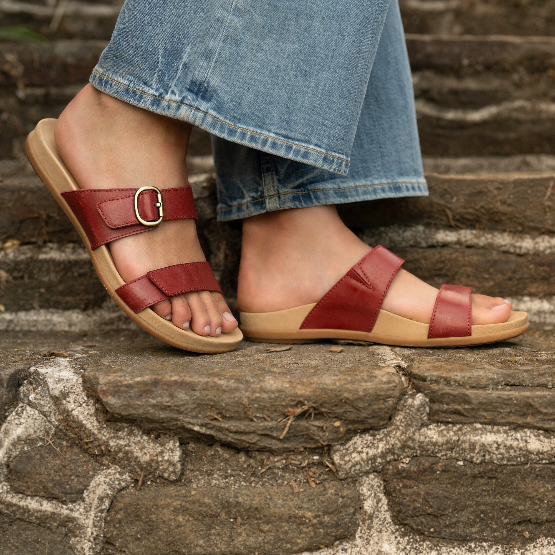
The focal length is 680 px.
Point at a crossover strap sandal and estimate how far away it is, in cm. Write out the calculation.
Pixel: (373, 320)
Endpoints: (239, 313), (526, 315)
Span in the image = sqrt((526 - 239)**2 + (315 - 313)**2) = 287 px
Physical span ~ 25.9 cm
Depth = focal length * physical span / span in the image = 680 * 25.9 / 287 = 61.4 cm
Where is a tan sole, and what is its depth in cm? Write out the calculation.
Pixel: (379, 332)
Endpoints: (242, 327), (526, 329)
Span in the image = sqrt((526 - 242)**2 + (329 - 327)**2) = 284 px
Physical span ~ 25.7 cm
Depth = focal length * physical span / span in the image = 680 * 25.7 / 284 = 61.5 cm
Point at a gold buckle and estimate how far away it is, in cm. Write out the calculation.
Pixel: (156, 206)
Endpoints: (146, 187), (152, 224)
Span in the image = sqrt((152 - 146)**2 + (224 - 187)**2) = 37 px
Physical span ~ 3.3 cm
Depth = focal length * physical span / span in the image = 680 * 3.3 / 37 = 60.6 cm
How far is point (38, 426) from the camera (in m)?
0.54
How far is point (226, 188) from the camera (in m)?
0.66
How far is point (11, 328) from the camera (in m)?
0.71
